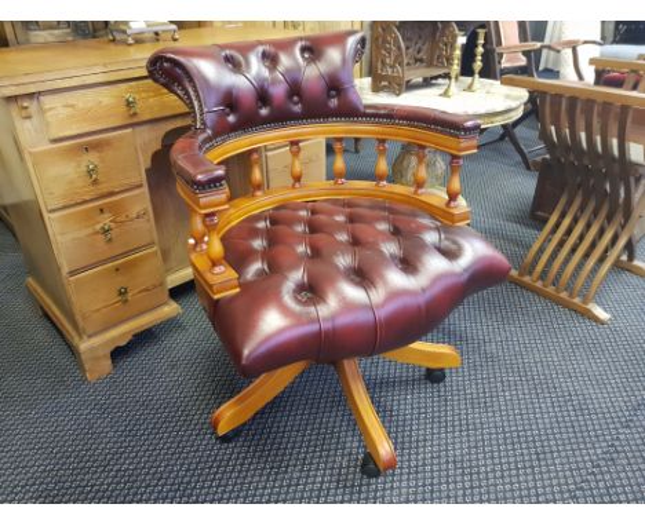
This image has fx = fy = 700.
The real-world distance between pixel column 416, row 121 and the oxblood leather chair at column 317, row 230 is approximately 0.3 metres.
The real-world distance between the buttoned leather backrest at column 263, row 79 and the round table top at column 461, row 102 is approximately 0.8 metres.
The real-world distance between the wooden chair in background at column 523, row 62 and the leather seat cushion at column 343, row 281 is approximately 2.4 metres.
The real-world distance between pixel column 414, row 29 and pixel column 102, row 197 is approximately 1.3 metres.
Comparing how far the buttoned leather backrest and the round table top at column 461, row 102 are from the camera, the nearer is the buttoned leather backrest.
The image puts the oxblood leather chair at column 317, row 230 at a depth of 1.5 metres.
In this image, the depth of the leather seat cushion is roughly 1.3 metres.
